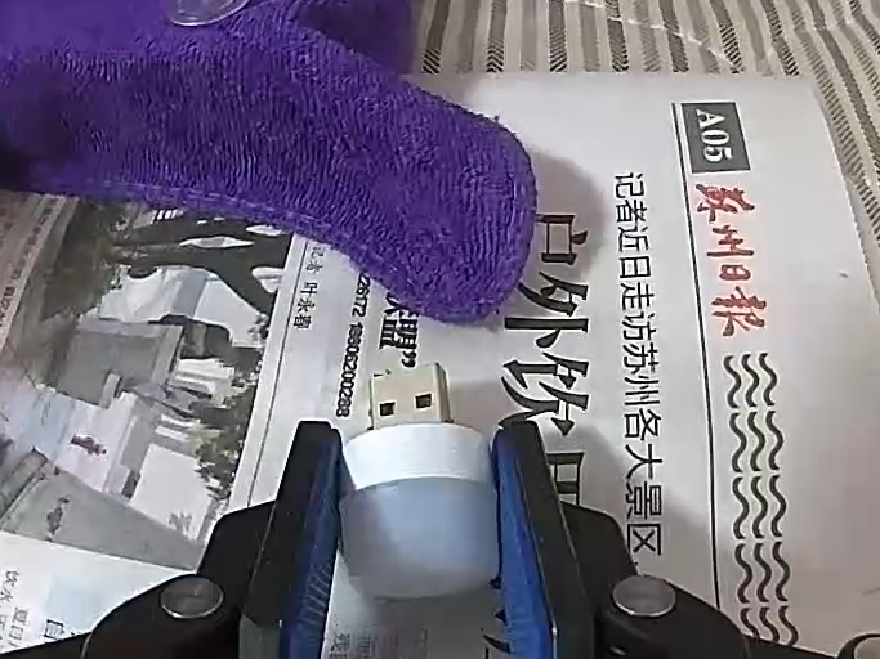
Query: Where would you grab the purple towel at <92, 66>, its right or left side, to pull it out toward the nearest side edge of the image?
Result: left
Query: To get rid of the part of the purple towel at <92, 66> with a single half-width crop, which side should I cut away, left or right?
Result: left
